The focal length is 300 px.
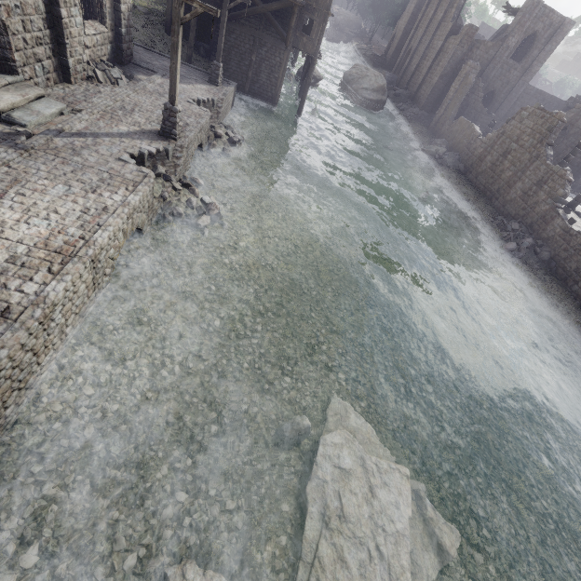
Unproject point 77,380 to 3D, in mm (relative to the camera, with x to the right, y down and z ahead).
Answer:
(-5030, 2120, 7026)

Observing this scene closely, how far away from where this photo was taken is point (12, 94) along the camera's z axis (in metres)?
10.2

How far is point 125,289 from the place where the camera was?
29.8 feet

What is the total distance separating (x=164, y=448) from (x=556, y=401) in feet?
51.0

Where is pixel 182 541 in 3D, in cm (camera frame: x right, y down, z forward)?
(-218, 504, 602)

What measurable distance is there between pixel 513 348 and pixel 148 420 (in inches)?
632

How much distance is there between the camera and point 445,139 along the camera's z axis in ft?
110

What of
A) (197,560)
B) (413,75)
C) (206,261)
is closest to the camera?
(197,560)

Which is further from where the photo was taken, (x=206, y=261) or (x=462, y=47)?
(x=462, y=47)

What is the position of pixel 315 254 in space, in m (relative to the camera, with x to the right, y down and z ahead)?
(1.18, -1.73, 14.31)

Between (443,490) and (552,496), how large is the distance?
14.3 ft

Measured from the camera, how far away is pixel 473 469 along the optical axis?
379 inches

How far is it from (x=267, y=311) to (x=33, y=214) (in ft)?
23.7

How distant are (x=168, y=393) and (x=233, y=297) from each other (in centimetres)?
395

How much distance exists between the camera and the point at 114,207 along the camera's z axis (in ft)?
29.2

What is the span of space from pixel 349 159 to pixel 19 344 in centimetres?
2503

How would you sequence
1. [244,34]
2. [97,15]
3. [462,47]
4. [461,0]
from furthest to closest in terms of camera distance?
[461,0]
[462,47]
[244,34]
[97,15]

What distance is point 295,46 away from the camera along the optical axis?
75.5 feet

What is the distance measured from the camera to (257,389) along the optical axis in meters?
8.74

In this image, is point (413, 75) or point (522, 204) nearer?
point (522, 204)

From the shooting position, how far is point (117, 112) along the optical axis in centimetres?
1287

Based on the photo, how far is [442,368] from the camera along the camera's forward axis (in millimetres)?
12239

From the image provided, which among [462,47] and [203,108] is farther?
[462,47]
